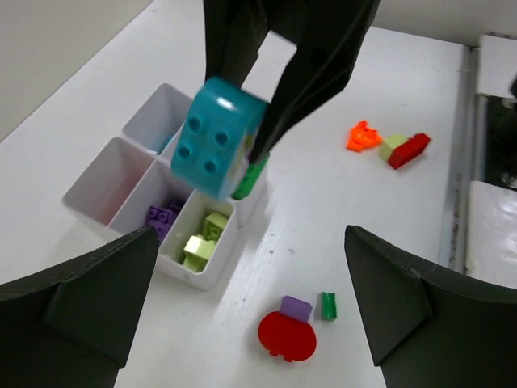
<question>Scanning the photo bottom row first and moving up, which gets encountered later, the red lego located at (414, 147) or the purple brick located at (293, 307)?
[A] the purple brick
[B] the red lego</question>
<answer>[B]</answer>
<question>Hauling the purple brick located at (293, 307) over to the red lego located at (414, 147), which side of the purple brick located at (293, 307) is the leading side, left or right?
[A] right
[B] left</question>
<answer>[A]</answer>
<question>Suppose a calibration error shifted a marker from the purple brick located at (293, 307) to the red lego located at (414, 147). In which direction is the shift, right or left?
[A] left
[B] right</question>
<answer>[B]</answer>
